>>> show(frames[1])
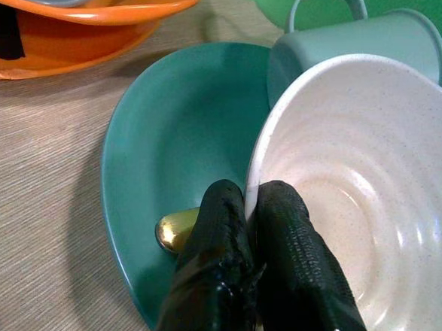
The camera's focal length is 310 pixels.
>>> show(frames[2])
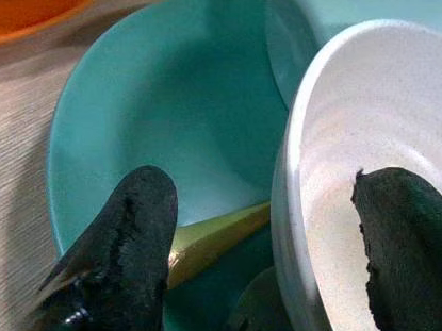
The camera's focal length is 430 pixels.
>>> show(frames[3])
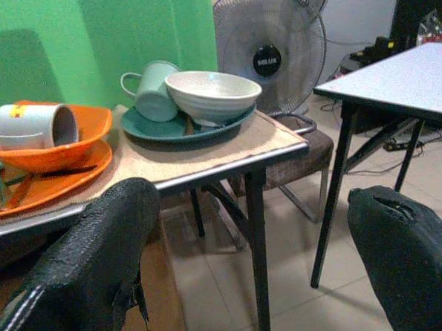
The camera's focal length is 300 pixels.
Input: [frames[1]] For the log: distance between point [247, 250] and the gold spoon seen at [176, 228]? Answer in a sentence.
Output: It's about 2.9 in.
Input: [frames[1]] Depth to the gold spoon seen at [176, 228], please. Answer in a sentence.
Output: That's 5.3 in.
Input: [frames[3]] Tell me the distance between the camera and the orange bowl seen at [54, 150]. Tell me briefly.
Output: 13.2 in, roughly.
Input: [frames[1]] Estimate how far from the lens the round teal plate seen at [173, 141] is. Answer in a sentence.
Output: It's roughly 6.2 in from the lens.
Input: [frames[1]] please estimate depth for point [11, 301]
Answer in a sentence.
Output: I'd say 4.3 in.
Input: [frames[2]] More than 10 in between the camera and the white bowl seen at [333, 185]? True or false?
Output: False.
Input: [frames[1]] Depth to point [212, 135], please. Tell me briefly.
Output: About 6.9 in.
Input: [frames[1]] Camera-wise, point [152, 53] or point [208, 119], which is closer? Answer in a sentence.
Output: It's point [208, 119].
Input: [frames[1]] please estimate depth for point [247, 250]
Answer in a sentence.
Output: The depth is 2.6 in.
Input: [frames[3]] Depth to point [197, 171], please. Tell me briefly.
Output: Close to 14.7 in.
